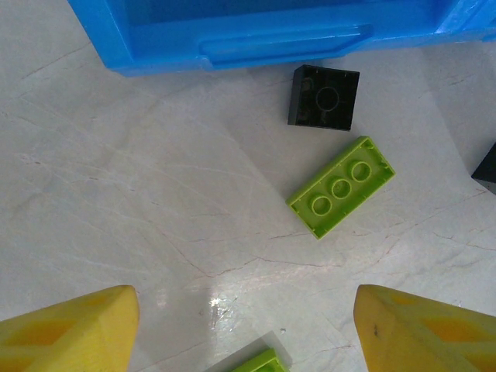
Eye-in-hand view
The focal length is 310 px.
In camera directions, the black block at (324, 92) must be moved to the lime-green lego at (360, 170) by 30 millimeters to the right, 41 millimeters down and 26 millimeters forward.
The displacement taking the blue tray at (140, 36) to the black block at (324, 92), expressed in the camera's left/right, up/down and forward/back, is 84 millimeters to the right, 7 millimeters down and 47 millimeters forward.
